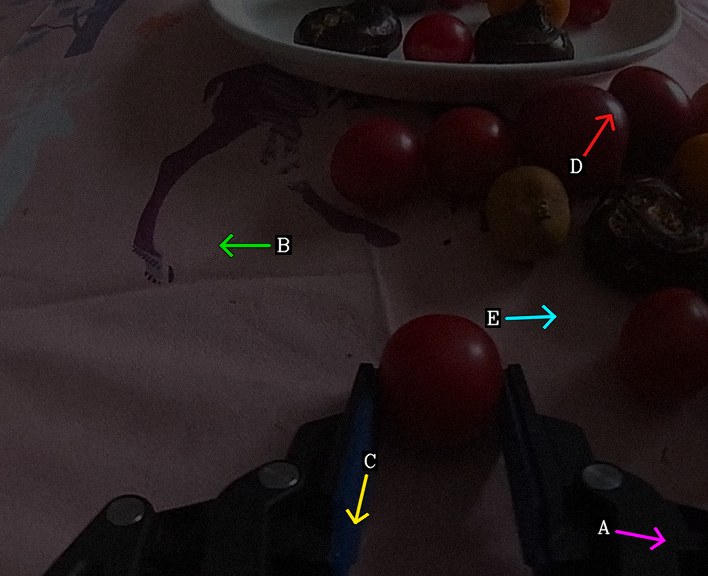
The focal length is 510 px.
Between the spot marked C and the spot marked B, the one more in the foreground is the spot marked C.
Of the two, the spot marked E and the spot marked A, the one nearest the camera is the spot marked A.
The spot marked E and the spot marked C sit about 3 inches from each other.
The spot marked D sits 5 inches from the camera.
